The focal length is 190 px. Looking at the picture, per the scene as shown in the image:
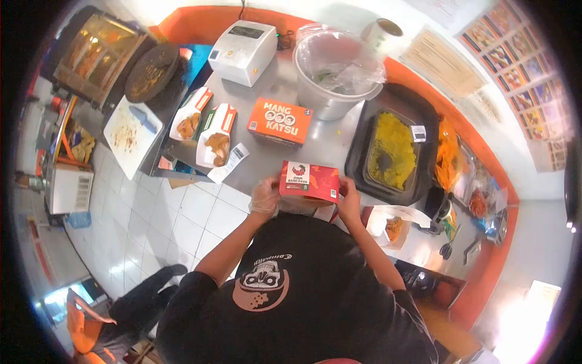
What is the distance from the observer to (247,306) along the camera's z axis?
0.189m

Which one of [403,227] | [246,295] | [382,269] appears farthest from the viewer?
[403,227]

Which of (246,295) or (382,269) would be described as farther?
(382,269)

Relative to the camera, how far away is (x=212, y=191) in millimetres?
1435

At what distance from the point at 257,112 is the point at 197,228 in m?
1.378

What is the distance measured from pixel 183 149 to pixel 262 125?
346 millimetres

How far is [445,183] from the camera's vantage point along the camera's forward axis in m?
0.573

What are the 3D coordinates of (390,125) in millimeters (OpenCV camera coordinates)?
(355, -218, 619)

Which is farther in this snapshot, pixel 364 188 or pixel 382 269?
pixel 364 188

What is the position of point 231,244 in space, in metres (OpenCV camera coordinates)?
(-0.169, 0.159, 0.444)

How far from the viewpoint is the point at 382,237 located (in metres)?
0.614

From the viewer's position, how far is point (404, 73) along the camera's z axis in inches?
21.48

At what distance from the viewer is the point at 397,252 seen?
0.652 meters

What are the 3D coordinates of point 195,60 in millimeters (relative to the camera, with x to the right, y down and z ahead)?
(-472, -574, 631)

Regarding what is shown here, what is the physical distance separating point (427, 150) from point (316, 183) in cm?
49.4

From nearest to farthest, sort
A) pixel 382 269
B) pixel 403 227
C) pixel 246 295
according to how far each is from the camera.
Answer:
pixel 246 295 < pixel 382 269 < pixel 403 227

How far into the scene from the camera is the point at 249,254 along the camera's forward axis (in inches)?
17.02

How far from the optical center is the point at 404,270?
1243 millimetres

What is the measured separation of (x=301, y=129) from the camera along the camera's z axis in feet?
1.705

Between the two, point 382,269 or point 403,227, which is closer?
point 382,269

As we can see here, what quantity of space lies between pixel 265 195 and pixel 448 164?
2.502 ft

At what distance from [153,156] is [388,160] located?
3.122 feet

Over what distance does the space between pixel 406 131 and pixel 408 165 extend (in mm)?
136
